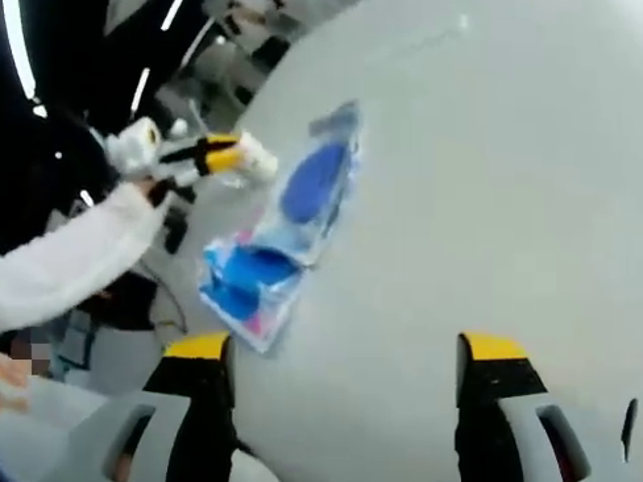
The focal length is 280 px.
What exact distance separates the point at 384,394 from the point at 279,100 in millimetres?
665

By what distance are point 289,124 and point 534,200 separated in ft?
1.496

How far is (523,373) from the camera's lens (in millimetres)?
65

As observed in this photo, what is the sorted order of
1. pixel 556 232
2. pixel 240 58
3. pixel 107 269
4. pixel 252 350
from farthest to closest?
pixel 240 58
pixel 107 269
pixel 252 350
pixel 556 232

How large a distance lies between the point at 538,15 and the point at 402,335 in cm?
41.3

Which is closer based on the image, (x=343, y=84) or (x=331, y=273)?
(x=331, y=273)

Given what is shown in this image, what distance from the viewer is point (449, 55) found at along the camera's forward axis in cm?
27.0

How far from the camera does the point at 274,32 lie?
99.93 inches

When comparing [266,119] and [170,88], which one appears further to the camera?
[170,88]

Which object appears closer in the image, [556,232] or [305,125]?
[556,232]

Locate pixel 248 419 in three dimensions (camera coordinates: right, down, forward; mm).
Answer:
(-79, 191, 246)

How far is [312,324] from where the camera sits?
247mm

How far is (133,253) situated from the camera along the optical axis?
1.166ft

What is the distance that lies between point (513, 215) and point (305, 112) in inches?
16.48

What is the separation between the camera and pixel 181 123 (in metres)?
0.400

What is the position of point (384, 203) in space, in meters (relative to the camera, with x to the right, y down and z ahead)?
(0.057, -0.034, 0.250)

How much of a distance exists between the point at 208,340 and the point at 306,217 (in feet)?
0.709

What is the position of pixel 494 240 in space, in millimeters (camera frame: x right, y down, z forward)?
(117, 2, 164)

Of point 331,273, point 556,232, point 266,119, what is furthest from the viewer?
point 266,119

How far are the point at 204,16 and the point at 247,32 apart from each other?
4.606 ft

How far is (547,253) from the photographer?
0.436 feet

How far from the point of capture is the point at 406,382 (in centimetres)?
16.6

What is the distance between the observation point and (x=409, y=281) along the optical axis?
0.200 metres
